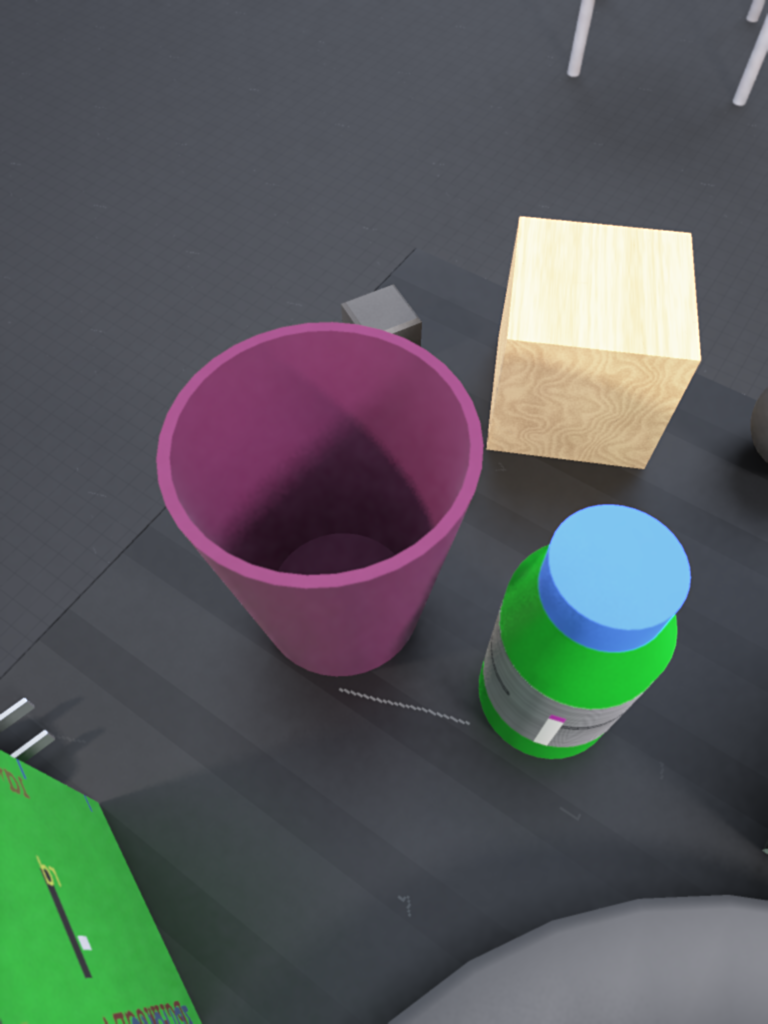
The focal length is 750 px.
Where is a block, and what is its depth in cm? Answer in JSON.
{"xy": [593, 341], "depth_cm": 23.3}
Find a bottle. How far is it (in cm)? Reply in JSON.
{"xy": [583, 630], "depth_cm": 15.9}
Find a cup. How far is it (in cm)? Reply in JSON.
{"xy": [324, 484], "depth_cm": 24.0}
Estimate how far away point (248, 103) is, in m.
1.705
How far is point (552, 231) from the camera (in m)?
0.260
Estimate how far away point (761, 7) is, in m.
1.846
